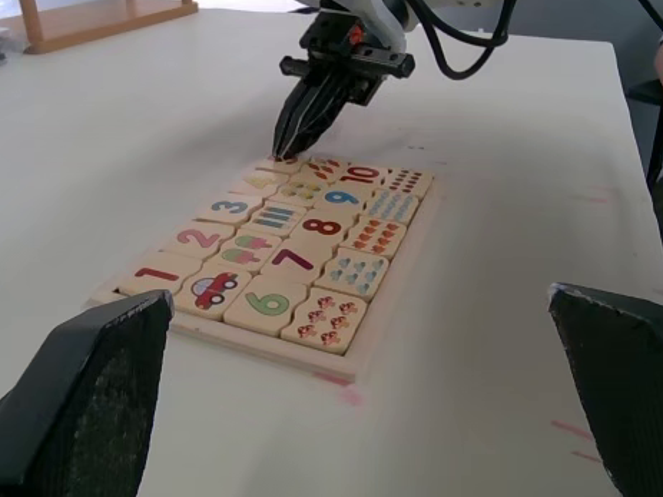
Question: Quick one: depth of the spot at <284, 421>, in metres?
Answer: 0.200

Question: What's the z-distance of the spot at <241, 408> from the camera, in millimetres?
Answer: 204

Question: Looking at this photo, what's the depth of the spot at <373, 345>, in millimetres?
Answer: 235

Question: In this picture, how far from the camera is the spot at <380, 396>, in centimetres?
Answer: 21.2

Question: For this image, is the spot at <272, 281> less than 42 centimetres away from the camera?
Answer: yes

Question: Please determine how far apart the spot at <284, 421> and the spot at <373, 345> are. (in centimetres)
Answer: 5.3

